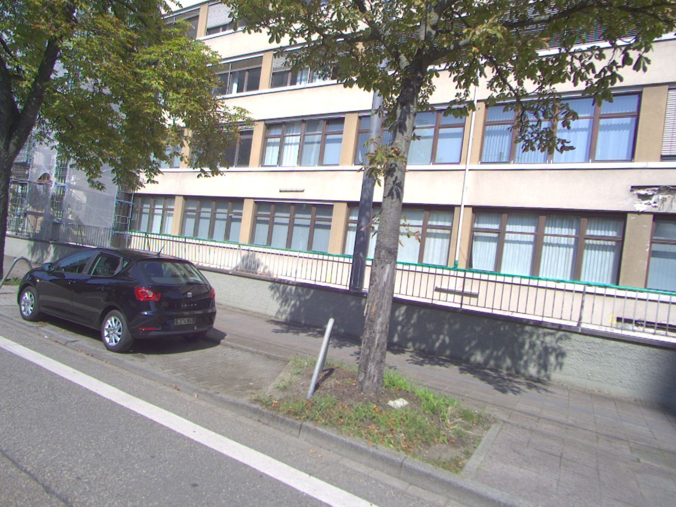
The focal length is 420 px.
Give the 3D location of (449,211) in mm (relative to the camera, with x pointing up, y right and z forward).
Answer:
(1717, 4691, 17841)

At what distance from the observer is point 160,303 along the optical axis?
236 inches

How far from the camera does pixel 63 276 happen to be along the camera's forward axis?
6792 millimetres

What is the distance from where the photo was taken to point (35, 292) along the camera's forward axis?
7.01 meters

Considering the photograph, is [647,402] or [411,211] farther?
[411,211]

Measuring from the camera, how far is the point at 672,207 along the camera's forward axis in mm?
14025

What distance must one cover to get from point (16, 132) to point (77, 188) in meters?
16.3

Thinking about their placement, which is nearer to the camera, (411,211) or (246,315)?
(246,315)

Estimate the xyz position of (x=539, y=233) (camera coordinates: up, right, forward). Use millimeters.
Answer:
(744, 7601, 16073)

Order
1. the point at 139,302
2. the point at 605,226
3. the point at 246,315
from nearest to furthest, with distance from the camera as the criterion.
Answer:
the point at 139,302 → the point at 246,315 → the point at 605,226

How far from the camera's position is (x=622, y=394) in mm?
6817

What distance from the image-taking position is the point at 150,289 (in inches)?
231

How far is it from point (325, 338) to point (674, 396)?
5.86m

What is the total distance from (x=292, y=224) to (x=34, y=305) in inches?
601

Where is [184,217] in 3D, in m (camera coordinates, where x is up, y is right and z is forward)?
(2.16, -9.67, 25.97)

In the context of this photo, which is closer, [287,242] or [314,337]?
[314,337]

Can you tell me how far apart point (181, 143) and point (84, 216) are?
805 inches

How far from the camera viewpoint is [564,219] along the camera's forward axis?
52.4 feet

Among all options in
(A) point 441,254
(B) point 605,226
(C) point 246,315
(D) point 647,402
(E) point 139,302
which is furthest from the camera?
(A) point 441,254

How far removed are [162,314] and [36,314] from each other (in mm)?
2951

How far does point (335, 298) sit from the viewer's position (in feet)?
31.1

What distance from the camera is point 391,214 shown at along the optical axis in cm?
473

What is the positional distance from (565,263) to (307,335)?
1162cm
